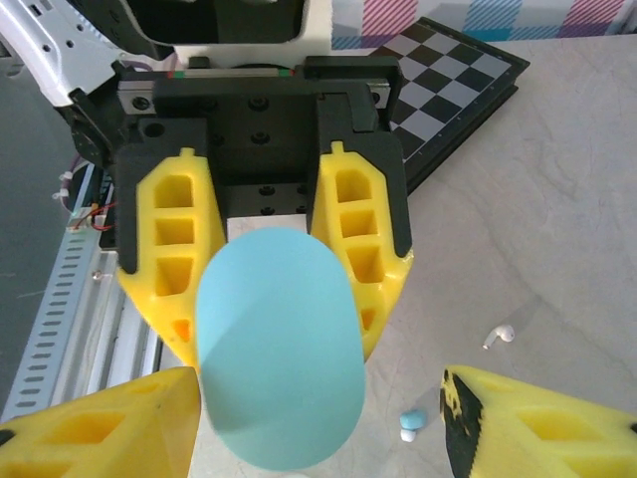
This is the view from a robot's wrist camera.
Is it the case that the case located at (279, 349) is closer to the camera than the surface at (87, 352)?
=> Yes
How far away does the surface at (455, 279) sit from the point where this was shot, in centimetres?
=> 40.9 centimetres
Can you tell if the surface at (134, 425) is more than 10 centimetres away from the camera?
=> No
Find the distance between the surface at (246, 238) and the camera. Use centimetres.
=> 9.3 centimetres
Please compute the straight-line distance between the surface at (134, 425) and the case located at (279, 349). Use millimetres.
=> 34 millimetres
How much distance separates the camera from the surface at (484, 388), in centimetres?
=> 7.7 centimetres
